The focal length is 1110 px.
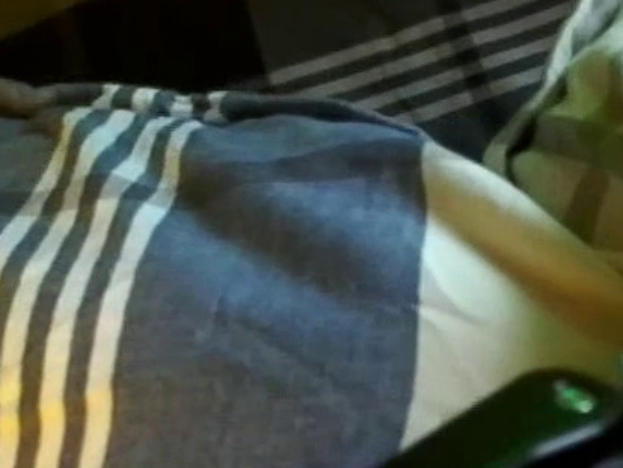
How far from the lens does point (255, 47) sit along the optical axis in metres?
0.478

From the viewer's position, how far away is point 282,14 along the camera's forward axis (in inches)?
18.83

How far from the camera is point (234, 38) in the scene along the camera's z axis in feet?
1.589

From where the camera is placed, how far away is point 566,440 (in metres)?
0.111

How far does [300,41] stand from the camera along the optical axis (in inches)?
18.55

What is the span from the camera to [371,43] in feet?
1.510

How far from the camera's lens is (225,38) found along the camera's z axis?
1.594 feet
